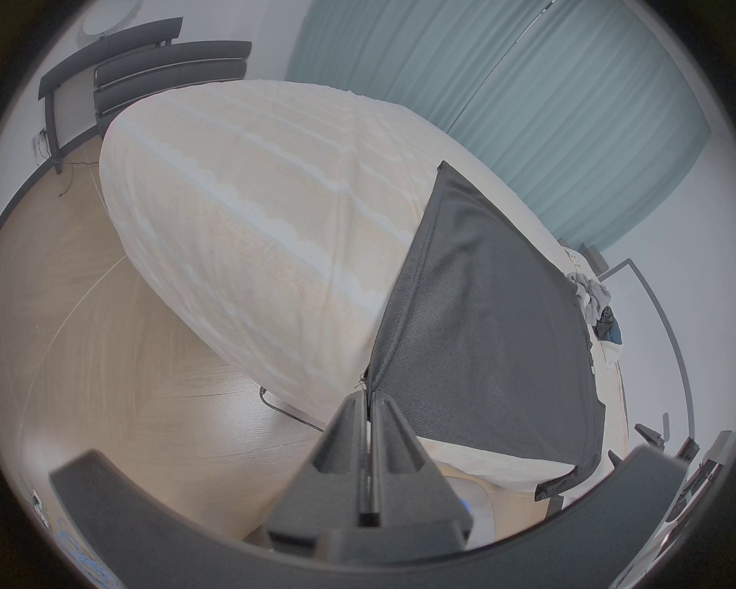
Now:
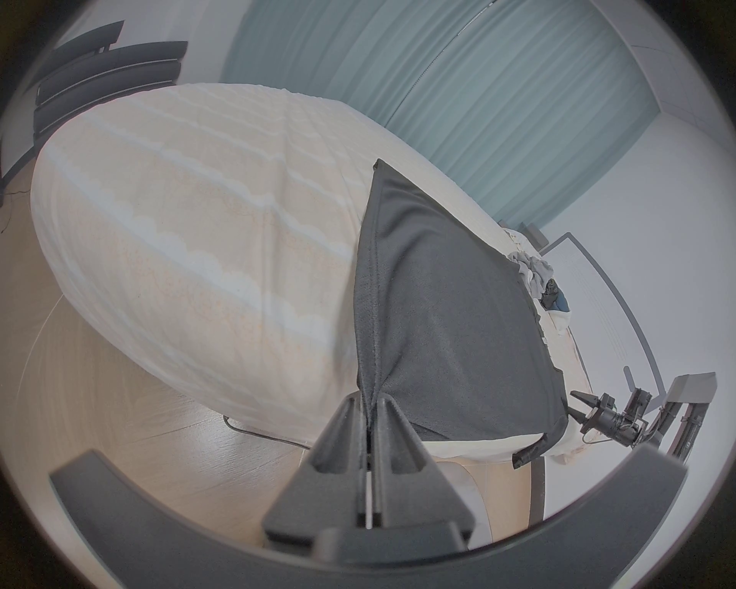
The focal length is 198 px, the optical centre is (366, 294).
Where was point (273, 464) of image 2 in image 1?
[295, 445]
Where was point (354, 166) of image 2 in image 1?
[419, 166]
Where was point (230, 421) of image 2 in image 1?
[266, 396]
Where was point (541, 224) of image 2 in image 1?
[601, 247]
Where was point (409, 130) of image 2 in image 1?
[471, 138]
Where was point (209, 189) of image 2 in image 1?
[288, 169]
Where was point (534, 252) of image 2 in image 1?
[592, 275]
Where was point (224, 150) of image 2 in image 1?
[300, 139]
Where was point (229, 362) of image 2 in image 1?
[289, 324]
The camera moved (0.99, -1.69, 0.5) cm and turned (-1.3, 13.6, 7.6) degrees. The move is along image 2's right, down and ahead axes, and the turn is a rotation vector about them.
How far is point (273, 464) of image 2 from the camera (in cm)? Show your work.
In image 1: (295, 445)
Lens distortion: too large to triangulate
Depth by eye ≈ 34.7 cm
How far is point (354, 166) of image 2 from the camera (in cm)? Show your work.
In image 1: (419, 166)
Lens distortion: too large to triangulate
Depth by eye ≈ 29.5 cm
